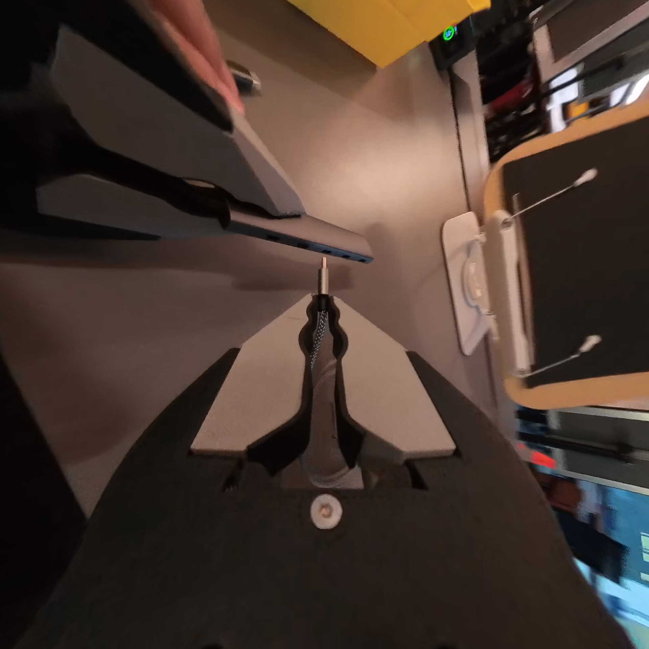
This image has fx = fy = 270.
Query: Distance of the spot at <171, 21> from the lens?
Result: 8.7 centimetres
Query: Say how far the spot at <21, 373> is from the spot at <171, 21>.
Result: 14.1 centimetres
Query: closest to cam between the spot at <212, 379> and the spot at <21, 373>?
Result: The spot at <212, 379>
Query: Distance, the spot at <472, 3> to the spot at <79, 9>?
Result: 32.8 centimetres
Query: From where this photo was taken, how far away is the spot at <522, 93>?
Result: 200.4 centimetres
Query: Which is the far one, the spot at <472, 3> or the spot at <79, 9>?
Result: The spot at <472, 3>
